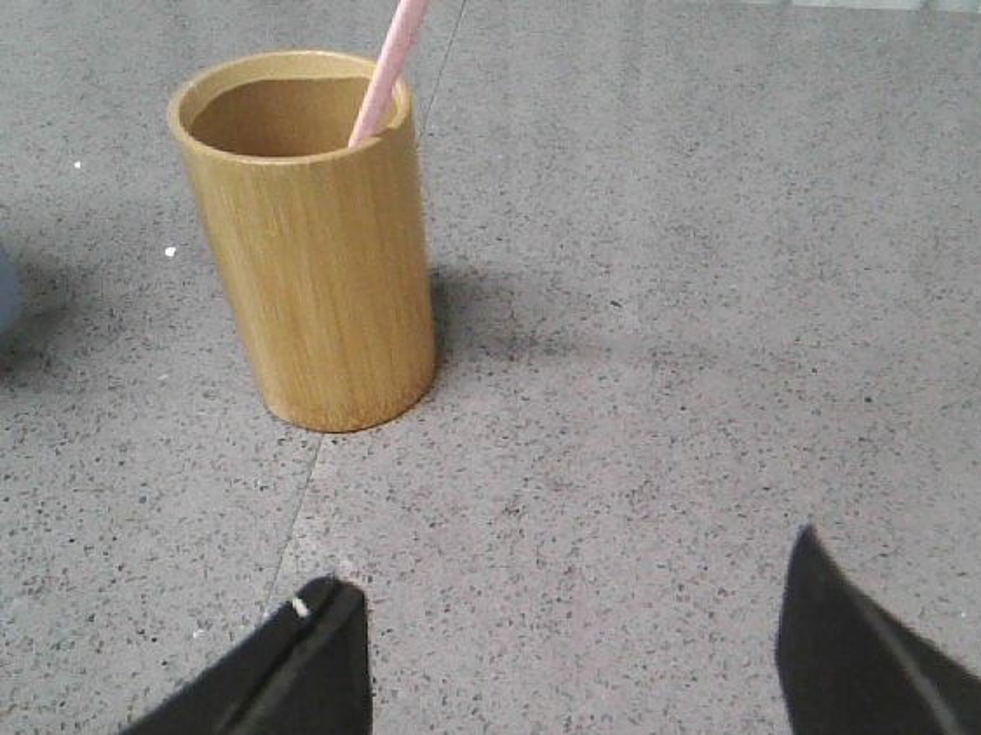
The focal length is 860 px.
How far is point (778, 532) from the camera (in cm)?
33.8
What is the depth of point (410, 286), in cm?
33.9
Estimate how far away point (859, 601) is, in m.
0.099
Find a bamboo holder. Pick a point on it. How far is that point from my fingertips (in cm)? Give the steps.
Where the fingertips would meet: at (574, 633), depth ≈ 11.7 cm
Bamboo holder: at (311, 218), depth ≈ 29.0 cm
Forward = object depth - fingertip depth = 29.0 - 11.7 = 17.3 cm
Right of the fingertips ≈ -8.4 cm
Down from the fingertips ≈ -9.2 cm
Straight-line distance = sqrt(forward^2 + right^2 + down^2) = sqrt(17.3^2 + (-8.4)^2 + (-9.2)^2) = 21.3 cm
